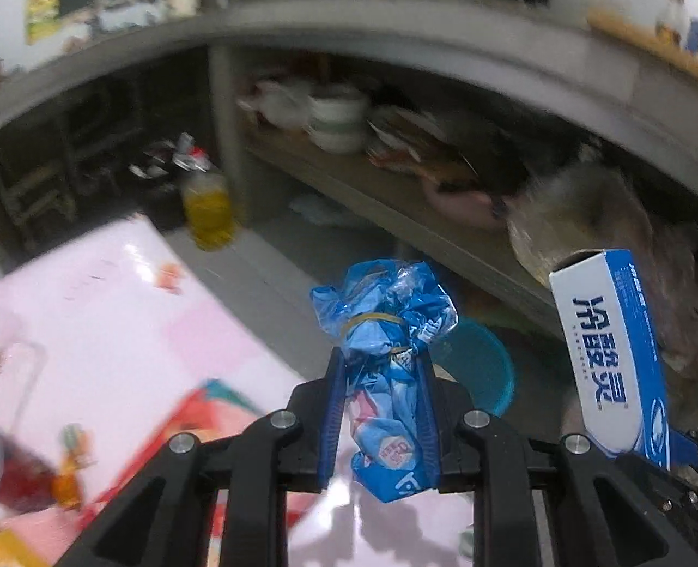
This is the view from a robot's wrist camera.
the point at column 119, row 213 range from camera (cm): 124.1
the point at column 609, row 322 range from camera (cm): 11.3
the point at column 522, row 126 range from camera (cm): 64.1
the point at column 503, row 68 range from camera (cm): 31.2
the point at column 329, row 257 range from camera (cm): 109.2
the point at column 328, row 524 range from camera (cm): 19.1
